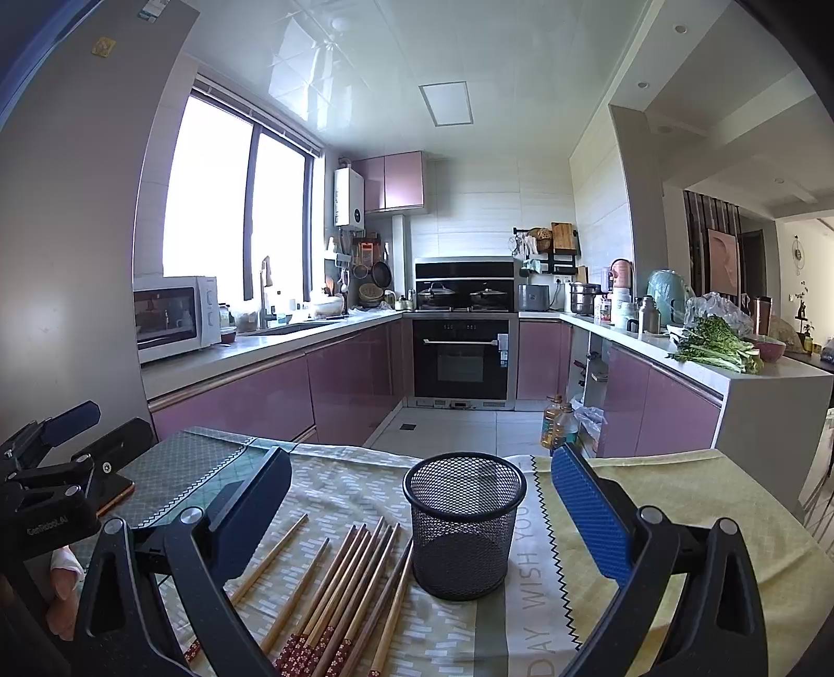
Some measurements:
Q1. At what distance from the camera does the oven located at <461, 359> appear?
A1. around 249.8 centimeters

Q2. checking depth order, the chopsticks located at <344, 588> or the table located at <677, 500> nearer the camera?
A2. the chopsticks

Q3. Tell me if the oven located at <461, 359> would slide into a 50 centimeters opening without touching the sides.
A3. nope

